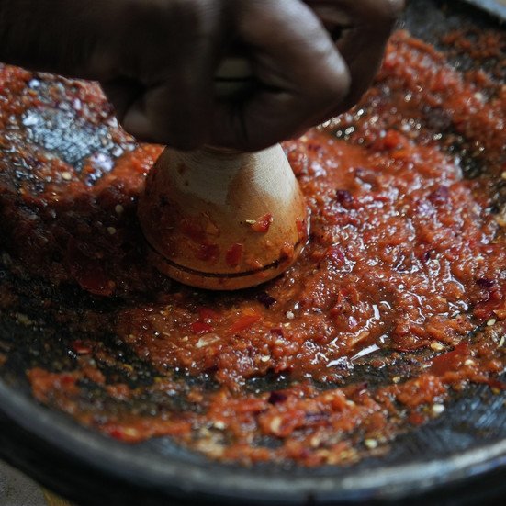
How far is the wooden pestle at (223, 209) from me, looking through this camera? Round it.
43 cm
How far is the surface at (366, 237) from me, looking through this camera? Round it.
47 cm
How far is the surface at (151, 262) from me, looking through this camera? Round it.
45 cm
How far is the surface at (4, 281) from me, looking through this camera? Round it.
41 cm
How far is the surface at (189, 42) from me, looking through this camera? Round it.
35 cm
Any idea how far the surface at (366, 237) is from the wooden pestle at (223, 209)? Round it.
7 cm
